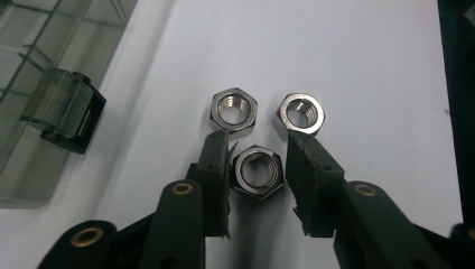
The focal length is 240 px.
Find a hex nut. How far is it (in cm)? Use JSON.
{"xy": [300, 103], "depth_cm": 11.3}
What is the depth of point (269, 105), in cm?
12.5
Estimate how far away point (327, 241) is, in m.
0.107
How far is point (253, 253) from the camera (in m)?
0.103
